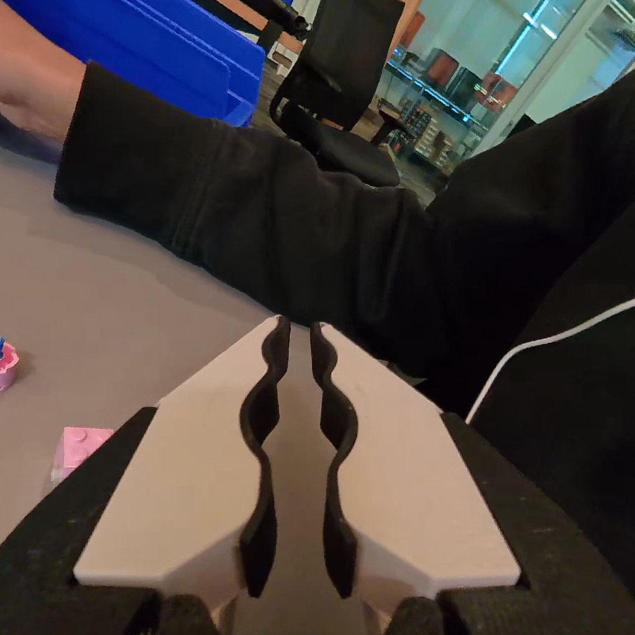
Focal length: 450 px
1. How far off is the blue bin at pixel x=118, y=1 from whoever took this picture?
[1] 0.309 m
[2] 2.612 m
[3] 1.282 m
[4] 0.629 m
[1]
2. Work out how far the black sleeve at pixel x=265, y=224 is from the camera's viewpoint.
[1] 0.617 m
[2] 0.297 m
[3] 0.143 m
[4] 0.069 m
[2]
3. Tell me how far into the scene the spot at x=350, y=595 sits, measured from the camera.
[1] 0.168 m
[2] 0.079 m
[1]
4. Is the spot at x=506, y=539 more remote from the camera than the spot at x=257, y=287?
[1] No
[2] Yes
[1]
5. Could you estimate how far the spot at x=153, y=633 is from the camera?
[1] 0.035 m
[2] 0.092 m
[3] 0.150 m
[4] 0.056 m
[4]
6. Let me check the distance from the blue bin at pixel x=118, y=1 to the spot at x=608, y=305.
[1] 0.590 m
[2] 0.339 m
[2]
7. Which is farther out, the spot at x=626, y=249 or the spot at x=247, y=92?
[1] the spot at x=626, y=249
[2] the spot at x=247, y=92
[2]
